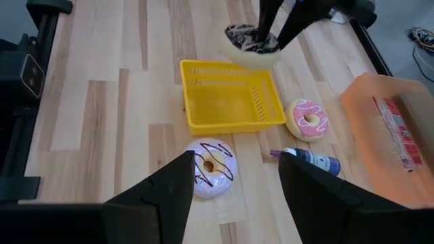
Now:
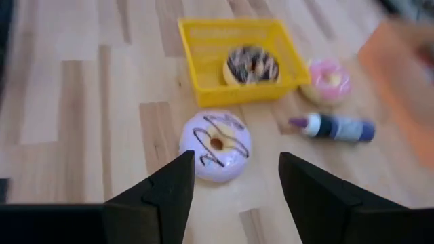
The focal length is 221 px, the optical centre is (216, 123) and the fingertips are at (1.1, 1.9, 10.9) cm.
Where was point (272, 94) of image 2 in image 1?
[259, 128]
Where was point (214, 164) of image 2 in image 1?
[204, 183]
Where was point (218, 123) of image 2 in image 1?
[212, 149]
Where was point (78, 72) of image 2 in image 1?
[101, 91]
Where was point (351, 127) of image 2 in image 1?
[321, 162]
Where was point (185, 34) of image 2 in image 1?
[184, 71]
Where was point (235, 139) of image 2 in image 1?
[223, 164]
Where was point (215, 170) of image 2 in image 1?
[204, 188]
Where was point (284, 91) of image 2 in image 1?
[270, 126]
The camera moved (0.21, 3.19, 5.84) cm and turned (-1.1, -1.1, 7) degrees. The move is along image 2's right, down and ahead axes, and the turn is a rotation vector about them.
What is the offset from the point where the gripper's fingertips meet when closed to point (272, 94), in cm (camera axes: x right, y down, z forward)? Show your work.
In image 1: (259, 128)
Lens distortion: small
Without the rotation = (259, 128) rotated by (1.1, 1.1, -7) degrees = (263, 118)
Parallax in y = 118 - 94 = 24 px
Pixels from centre = 118 - 123 = -5 px
Depth = (focal length · move down - pixels from centre · move ahead) / parallax = (221 · 3.19 - (-5) · 5.84) / 24 = (704.99 - (-29.2)) / 24 = 734.19 / 24 = 30.6 cm
Right of the camera = (x - centre x) · depth / focal length = (272 - 216) · 30.6 / 221 = 7.8 cm
Down from the camera = (y - centre y) · depth / focal length = (94 - 123) · 30.6 / 221 = -4.0 cm
From the fingertips = (right, down, depth) - fingertips = (7.8, -4.0, 30.6) - (1.1, 1.9, 10.9) = (6.7, -5.9, 19.7) cm
If I closed now, would that point be between the fingertips? no
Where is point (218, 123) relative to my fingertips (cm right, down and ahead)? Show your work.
In image 1: (212, 149)
Lens distortion: small
Without the rotation = (212, 149) rotated by (1.1, 1.1, -7) degrees = (219, 145)
Parallax in y = 145 - 123 = 22 px
Pixels from centre = 145 - 123 = 22 px
Depth = (focal length · move down - pixels from centre · move ahead) / parallax = (221 · 3.19 - 22 · 5.84) / 22 = (704.99 - 128.48) / 22 = 576.51 / 22 = 26.2 cm
Right of the camera = (x - centre x) · depth / focal length = (218 - 216) · 26.2 / 221 = 0.2 cm
Down from the camera = (y - centre y) · depth / focal length = (123 - 123) · 26.2 / 221 = 0.0 cm
From the fingertips = (right, down, depth) - fingertips = (0.2, 0.0, 26.2) - (1.1, 1.9, 10.9) = (-0.9, -1.9, 15.3) cm
If I closed now, would that point be between the fingertips? no
